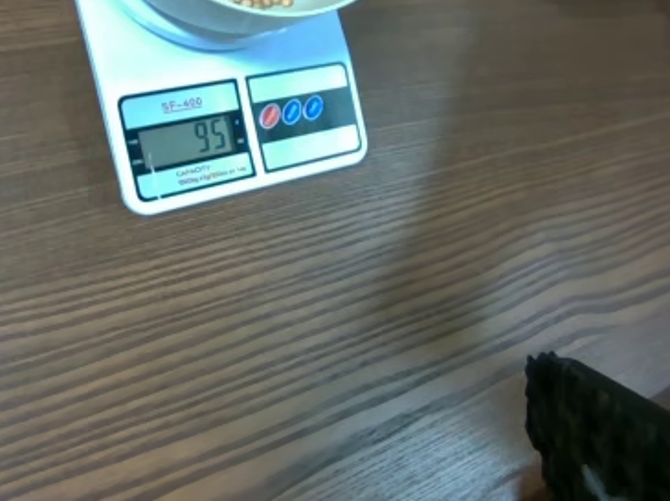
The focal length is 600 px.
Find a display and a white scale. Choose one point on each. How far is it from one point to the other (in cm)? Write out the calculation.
Display: pixel (197, 140), depth: about 31.8 cm
White scale: pixel (234, 116), depth: about 32.8 cm
Difference in the image plane: about 2.3 cm
Depth difference = 32.8 - 31.8 = 1.0 cm
Distance = sqrt(difference in the image plane^2 + depth difference^2) = sqrt(2.3^2 + 1.0^2) = 2.5 cm
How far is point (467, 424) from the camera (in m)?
0.376
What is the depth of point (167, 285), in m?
0.317
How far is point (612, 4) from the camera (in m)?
0.507
